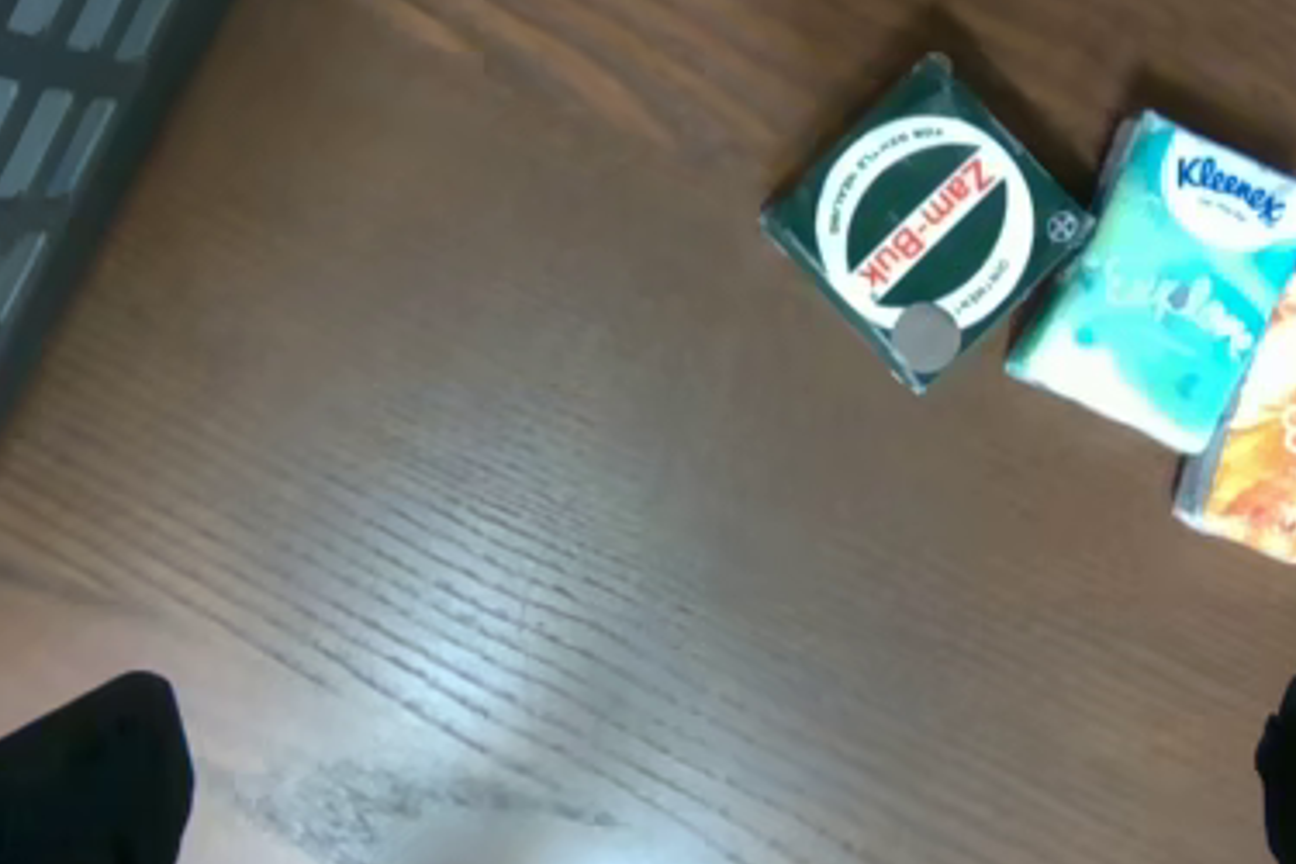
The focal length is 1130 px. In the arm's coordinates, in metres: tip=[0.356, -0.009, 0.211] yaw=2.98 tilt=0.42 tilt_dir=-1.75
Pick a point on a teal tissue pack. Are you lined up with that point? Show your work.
Teal tissue pack: at (1145, 330)
Going straight down, the gripper lands at: (702, 439)
Offset right in the picture ≈ 0.110 m
Offset up in the picture ≈ 0.032 m
Picture right, in the arm's axes = (cos(yaw), sin(yaw)) = (cos(2.98), sin(2.98)) = (-0.987, 0.161)
Picture up, in the arm's axes = (-sin(yaw), cos(yaw)) = (-0.161, -0.987)
Move = offset right × picture right + offset up × picture up = 0.110 × (-0.987, 0.161) + 0.032 × (-0.161, -0.987) = (-0.114, -0.014) m
New position = tip + move = (0.356, -0.009) + (-0.114, -0.014) = (0.242, -0.023) m
Distance to move = √((-0.114)² + (-0.014)²) = 0.115 m
Lined up (within 0.02 m)? 0.115 ≥ 0.02, so no
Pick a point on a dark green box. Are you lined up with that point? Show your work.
Dark green box: at (924, 222)
Going straight down, the gripper lands at: (702, 439)
Offset right in the picture ≈ 0.055 m
Offset up in the picture ≈ 0.059 m
Picture right, in the arm's axes = (cos(yaw), sin(yaw)) = (cos(2.98), sin(2.98)) = (-0.987, 0.161)
Picture up, in the arm's axes = (-sin(yaw), cos(yaw)) = (-0.161, -0.987)
Move = offset right × picture right + offset up × picture up = 0.055 × (-0.987, 0.161) + 0.059 × (-0.161, -0.987) = (-0.064, -0.049) m
New position = tip + move = (0.356, -0.009) + (-0.064, -0.049) = (0.292, -0.058) m
Distance to move = √((-0.064)² + (-0.049)²) = 0.081 m
Lined up (within 0.02 m)? 0.081 ≥ 0.02, so no
